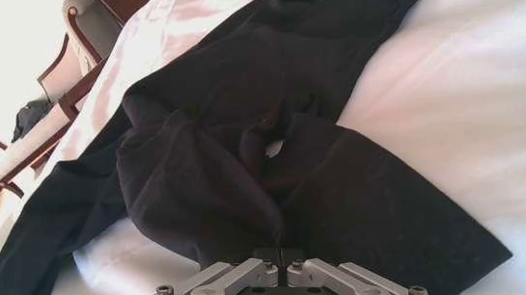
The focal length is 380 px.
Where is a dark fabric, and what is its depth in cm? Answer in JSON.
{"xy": [35, 111], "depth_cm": 342.6}
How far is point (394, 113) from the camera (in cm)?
23.3
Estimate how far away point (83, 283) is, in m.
0.323
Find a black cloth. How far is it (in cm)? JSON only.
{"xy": [179, 164], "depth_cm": 26.0}
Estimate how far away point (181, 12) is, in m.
0.850
